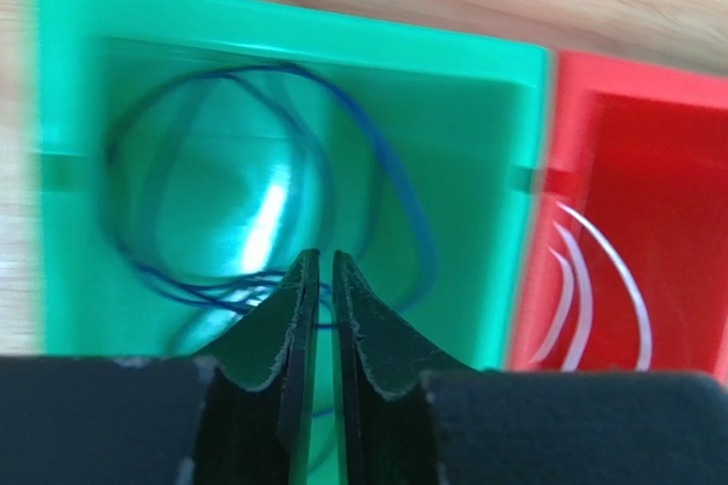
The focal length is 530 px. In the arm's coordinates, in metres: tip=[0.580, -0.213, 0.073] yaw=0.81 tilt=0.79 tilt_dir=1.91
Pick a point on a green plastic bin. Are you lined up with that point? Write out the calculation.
Green plastic bin: at (458, 136)
Spot straight below the gripper: (268, 223)
Gap right in the picture ≈ 0.042 m
Gap up in the picture ≈ 0.036 m
Picture right, in the arm's axes = (cos(yaw), sin(yaw)) = (cos(0.81), sin(0.81)) = (0.689, 0.724)
Picture up, in the arm's axes = (-sin(yaw), cos(yaw)) = (-0.724, 0.689)
Move = gap right · picture right + gap up · picture up = 0.042 · (0.689, 0.724) + 0.036 · (-0.724, 0.689) = (0.003, 0.055) m
Target = tip + move = (0.580, -0.213) + (0.003, 0.055) = (0.583, -0.158) m
Distance to move = √(0.003² + 0.055²) = 0.055 m
Lined up (within 0.02 m)? 0.055 ≥ 0.02, so no
